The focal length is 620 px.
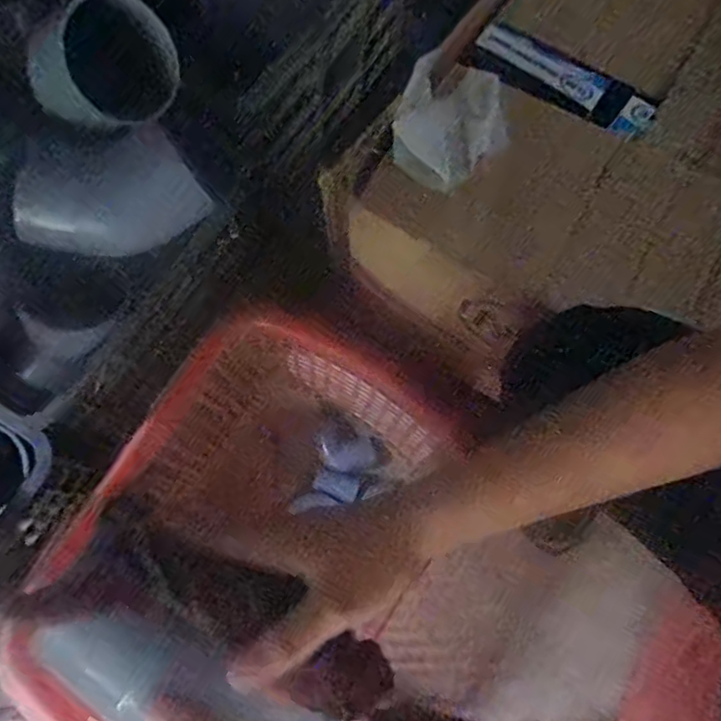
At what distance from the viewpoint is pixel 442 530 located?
864mm

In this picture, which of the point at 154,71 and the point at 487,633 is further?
the point at 487,633

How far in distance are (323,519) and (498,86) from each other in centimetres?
56.3

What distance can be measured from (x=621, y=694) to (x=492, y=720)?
0.176 m

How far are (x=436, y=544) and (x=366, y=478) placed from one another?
137 millimetres

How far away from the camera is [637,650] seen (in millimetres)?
831

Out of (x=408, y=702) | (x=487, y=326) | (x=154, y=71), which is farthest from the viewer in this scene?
(x=408, y=702)

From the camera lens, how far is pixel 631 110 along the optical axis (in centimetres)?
64.6

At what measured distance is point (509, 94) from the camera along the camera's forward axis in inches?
24.59

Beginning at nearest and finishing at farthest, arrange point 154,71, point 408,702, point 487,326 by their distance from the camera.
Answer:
point 154,71, point 487,326, point 408,702

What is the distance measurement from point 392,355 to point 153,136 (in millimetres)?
327

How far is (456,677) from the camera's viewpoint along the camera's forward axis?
802 mm

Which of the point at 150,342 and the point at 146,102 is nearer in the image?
the point at 146,102

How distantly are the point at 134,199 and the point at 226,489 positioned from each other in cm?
39.3

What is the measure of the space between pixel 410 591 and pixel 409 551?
0.052m

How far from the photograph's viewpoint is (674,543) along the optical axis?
498 millimetres

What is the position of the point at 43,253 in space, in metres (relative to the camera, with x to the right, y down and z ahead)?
(-0.287, -0.097, 0.559)

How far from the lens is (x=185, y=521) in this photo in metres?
0.779

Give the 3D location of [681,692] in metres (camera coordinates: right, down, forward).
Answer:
(0.412, 0.426, 0.793)

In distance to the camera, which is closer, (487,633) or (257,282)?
(257,282)

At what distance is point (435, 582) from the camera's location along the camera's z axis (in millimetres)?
848

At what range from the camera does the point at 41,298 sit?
22.46 inches

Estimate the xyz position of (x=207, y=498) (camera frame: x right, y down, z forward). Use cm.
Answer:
(-19.7, 17.7, 79.5)
